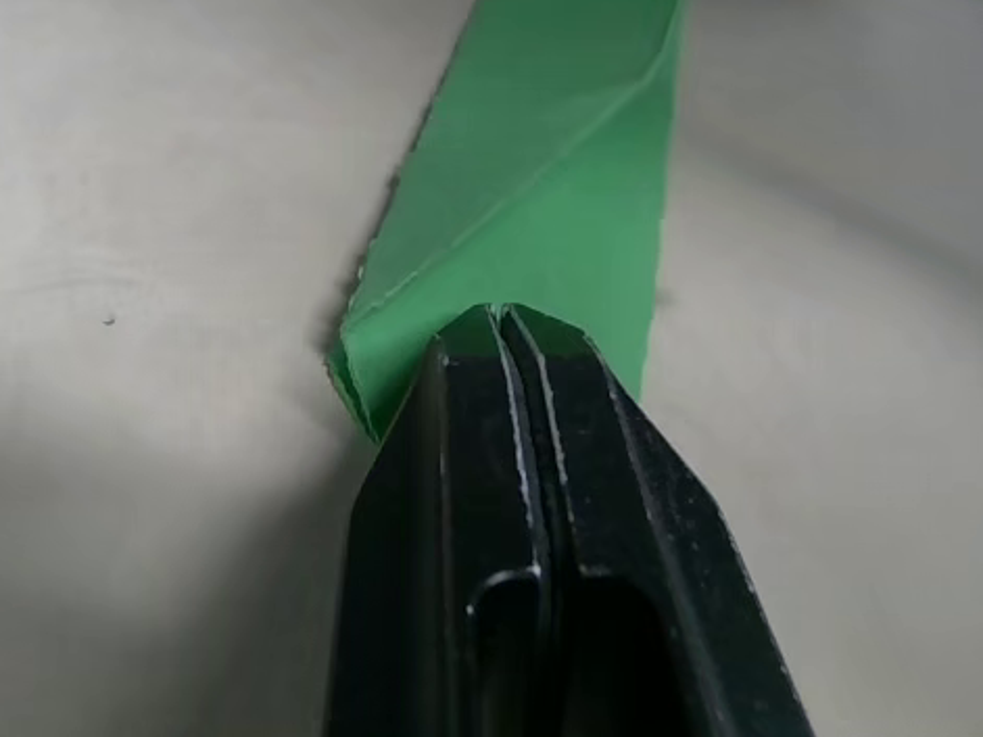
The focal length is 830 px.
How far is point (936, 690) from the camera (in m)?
0.090
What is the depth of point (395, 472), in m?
0.076
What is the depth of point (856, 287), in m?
0.124
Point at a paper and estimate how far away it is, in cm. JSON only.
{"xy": [549, 138], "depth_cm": 12.2}
